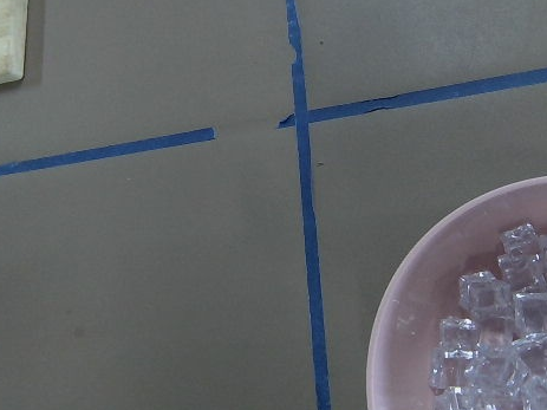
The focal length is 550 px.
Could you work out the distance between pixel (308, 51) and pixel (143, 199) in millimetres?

177 mm

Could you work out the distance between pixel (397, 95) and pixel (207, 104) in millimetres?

152 mm

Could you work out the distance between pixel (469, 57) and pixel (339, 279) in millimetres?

183 mm

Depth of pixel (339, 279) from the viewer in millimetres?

384 mm

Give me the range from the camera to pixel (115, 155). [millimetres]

462 mm

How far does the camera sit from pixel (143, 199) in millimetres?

446 mm

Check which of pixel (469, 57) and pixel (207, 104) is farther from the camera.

pixel (207, 104)

